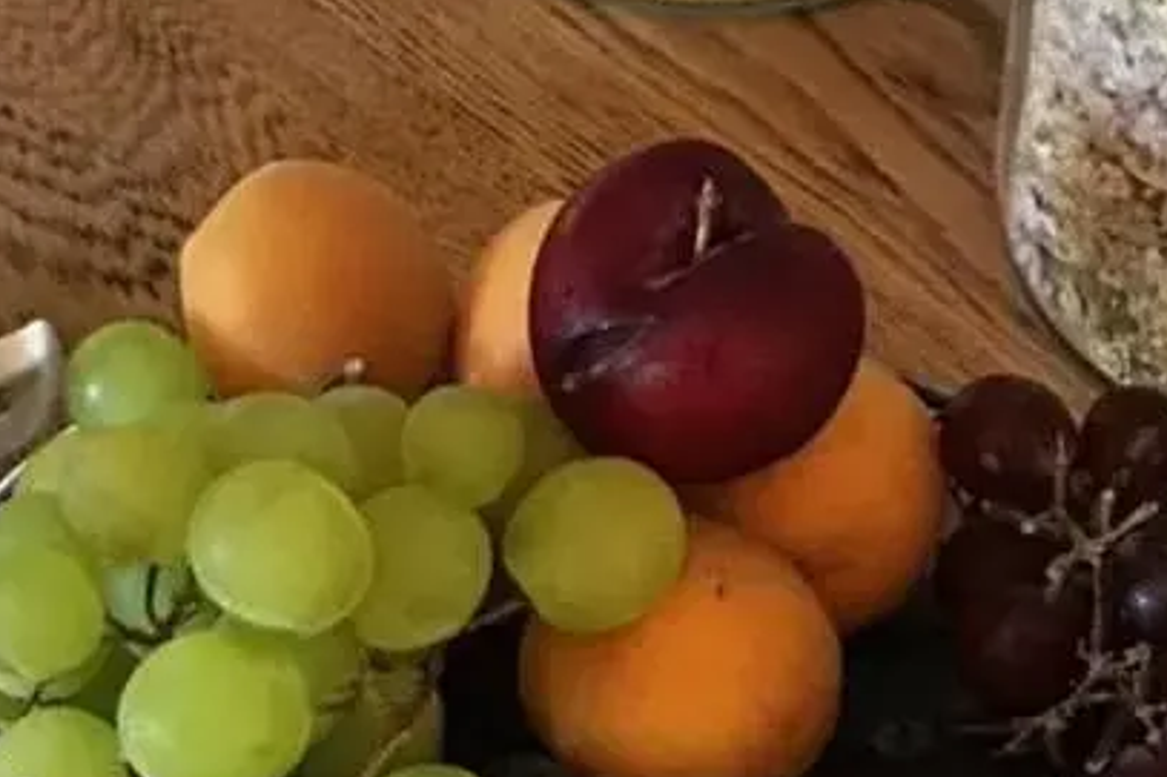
- Tell me how far it is between the bunch of green grapes at <225, 706> and the apricot at <695, 686>.
A) 7.6 centimeters
B) 3.5 centimeters
C) 16.4 centimeters
- A)
- the depth at the apricot at <695, 686>?
A) 36.7 centimeters
B) 67.1 centimeters
- B)
